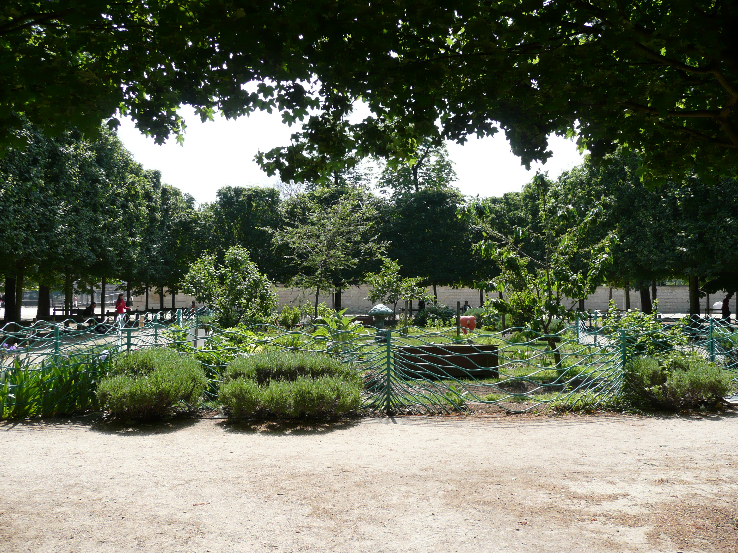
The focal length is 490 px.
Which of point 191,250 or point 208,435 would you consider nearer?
point 208,435

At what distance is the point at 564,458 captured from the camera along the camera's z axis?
4578 millimetres

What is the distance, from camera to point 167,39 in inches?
147

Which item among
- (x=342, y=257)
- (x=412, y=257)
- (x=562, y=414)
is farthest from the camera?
(x=412, y=257)

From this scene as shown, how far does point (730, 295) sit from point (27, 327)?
25250mm

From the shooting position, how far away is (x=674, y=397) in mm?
6473

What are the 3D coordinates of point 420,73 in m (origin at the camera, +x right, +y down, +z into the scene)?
(0.39, -1.54, 3.72)

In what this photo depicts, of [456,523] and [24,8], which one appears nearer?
[456,523]

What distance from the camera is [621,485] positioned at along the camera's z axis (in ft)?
12.7

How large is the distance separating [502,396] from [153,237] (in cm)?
2499

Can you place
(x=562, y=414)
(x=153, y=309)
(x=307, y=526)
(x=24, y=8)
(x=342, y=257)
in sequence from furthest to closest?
1. (x=153, y=309)
2. (x=342, y=257)
3. (x=562, y=414)
4. (x=24, y=8)
5. (x=307, y=526)

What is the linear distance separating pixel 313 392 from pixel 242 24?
12.8 feet

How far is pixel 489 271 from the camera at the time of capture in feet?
102

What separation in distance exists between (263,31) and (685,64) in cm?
312

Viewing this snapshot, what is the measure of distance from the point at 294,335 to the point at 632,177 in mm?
18302

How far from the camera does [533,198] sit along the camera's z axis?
31.3 m

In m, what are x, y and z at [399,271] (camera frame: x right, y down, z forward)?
(1.87, -0.33, 30.38)

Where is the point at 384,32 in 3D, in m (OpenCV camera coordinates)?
(0.11, -1.80, 3.63)

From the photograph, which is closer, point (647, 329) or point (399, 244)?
point (647, 329)

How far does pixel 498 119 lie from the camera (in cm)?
403

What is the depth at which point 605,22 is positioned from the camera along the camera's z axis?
138 inches

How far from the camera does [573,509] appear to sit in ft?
11.2

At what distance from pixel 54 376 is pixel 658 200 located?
21.4m
